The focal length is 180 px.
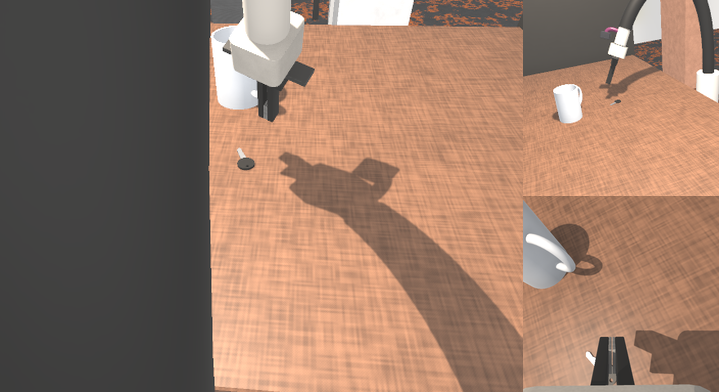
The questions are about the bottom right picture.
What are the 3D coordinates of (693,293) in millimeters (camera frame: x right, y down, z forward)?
(84, 0, 211)

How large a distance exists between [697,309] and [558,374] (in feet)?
0.587

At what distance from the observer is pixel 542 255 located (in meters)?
0.194

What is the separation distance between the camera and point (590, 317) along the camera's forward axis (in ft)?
0.728

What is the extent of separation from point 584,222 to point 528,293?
135 mm

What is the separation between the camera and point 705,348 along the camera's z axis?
0.630 feet

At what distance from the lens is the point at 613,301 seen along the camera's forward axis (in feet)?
0.734

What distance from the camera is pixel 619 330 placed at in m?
0.211

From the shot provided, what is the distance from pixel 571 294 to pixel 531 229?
94 millimetres

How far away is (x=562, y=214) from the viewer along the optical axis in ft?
0.925

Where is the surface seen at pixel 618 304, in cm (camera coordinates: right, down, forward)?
(-0.3, 1.3, 22.1)

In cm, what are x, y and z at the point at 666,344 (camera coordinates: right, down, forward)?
(5.1, 5.6, 19.9)

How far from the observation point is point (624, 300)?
0.222 m

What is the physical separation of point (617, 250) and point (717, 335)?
6.23 inches

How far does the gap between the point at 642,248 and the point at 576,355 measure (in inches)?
6.31

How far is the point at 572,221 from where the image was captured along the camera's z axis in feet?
0.899

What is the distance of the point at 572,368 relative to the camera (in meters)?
0.206
